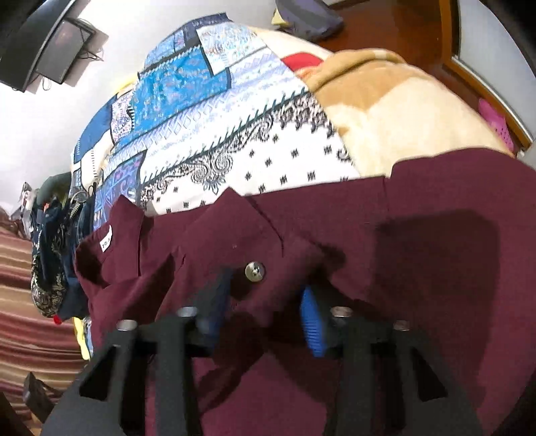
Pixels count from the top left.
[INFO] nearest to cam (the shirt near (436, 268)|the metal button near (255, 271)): shirt
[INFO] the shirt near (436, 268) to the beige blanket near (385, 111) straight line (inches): 5
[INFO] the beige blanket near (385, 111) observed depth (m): 0.12
